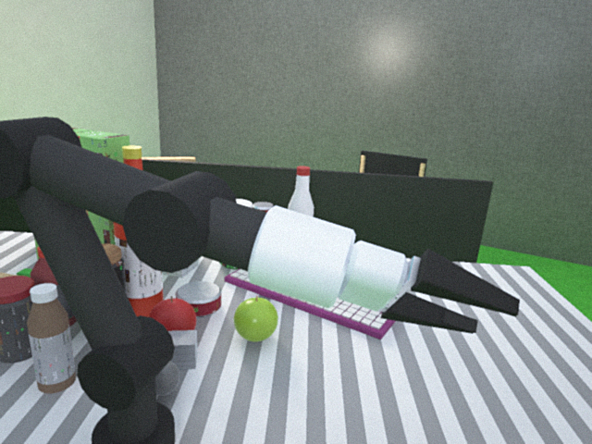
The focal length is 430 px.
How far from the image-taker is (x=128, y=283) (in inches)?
29.61

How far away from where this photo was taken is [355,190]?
1.39 metres

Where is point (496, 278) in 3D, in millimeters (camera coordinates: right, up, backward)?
(475, -135, -1019)

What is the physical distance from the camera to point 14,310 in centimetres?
61.3

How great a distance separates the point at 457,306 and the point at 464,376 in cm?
22.9

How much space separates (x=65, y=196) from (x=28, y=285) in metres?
0.33

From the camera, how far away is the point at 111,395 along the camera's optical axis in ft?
1.44

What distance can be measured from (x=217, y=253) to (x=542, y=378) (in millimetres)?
600

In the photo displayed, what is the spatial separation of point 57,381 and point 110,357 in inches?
9.06

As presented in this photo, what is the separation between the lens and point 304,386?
62.9 cm

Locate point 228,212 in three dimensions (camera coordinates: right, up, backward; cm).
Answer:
(-5.4, 0.8, -34.9)

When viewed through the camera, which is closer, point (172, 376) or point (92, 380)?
point (92, 380)

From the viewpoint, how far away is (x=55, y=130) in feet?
1.39

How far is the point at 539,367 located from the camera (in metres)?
0.70

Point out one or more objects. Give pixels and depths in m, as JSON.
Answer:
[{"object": "bottle", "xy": [50, 340], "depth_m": 0.563}, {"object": "can", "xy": [201, 297], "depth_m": 0.787}]

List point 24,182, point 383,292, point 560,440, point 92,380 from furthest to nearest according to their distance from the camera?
point 560,440 → point 92,380 → point 24,182 → point 383,292

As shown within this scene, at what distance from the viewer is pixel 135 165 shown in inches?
27.93

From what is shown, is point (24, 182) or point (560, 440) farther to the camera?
point (560, 440)
